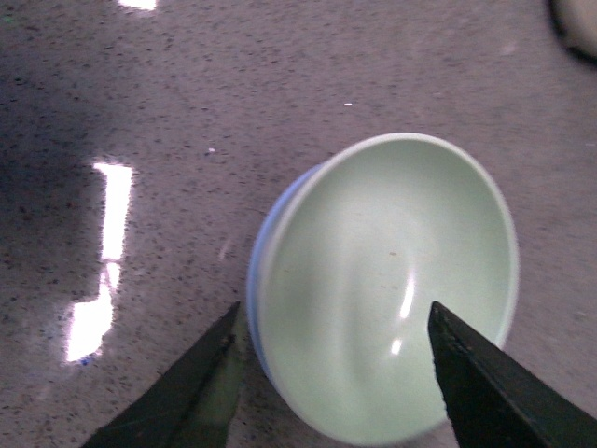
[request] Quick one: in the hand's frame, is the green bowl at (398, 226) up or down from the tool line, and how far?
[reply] Down by 0.041 m.
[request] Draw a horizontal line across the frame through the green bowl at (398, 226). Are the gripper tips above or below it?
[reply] Below.
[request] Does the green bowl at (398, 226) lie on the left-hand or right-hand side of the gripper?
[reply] Right.
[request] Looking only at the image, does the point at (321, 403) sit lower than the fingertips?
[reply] Yes.
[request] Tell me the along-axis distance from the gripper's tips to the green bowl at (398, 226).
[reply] Approximately 0.119 m.
